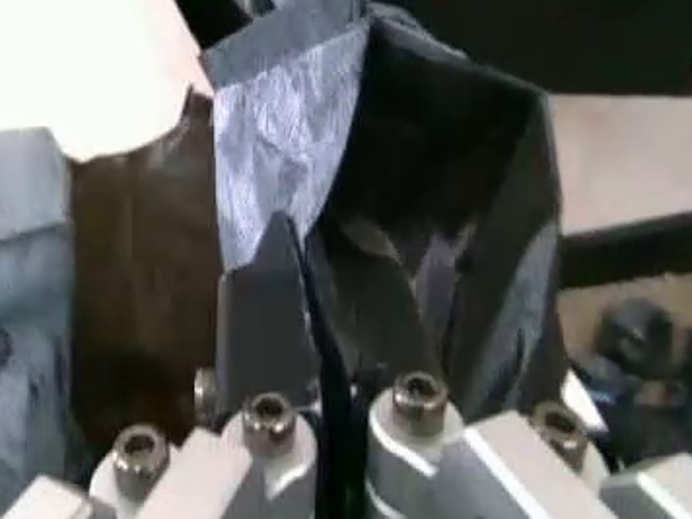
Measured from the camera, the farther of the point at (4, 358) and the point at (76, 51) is the point at (76, 51).
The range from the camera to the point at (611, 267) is 623 mm.
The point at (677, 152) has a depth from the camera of 543 mm.
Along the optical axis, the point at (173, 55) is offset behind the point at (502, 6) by 176 mm.
